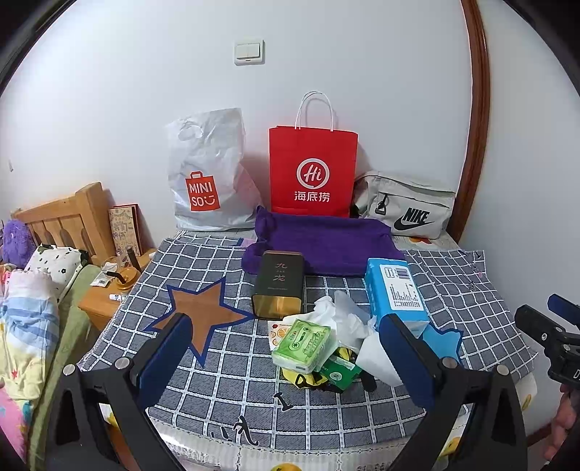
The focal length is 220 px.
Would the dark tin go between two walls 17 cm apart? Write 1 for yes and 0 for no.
1
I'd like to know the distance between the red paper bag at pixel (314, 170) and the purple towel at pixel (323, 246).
That's roughly 19.9 cm.
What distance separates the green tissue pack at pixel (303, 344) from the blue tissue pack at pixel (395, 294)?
Close to 19.0 cm.
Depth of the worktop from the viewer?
Looks like 23.8 cm.
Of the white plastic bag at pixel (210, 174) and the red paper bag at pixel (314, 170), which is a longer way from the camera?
The red paper bag is the farther one.
